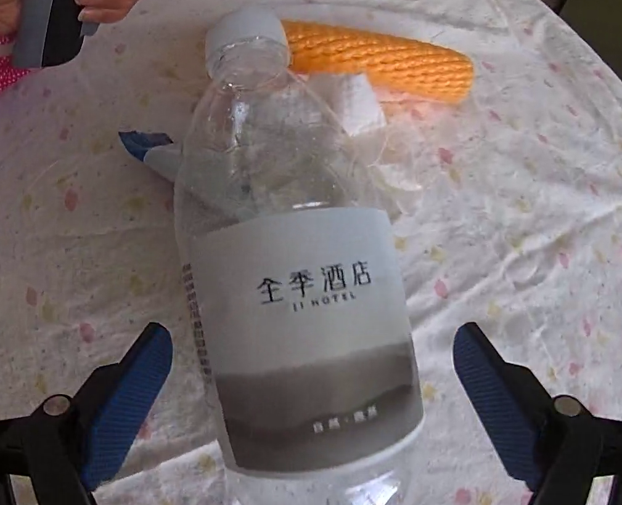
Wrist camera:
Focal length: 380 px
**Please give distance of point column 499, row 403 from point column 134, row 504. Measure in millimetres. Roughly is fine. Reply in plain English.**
About 143 mm.

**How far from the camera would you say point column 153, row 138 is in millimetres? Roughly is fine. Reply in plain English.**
Roughly 169 mm.

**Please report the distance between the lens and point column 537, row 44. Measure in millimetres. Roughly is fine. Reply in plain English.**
252 mm.

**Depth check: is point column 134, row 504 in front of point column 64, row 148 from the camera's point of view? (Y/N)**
Y

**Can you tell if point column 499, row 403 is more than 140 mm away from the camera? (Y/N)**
N

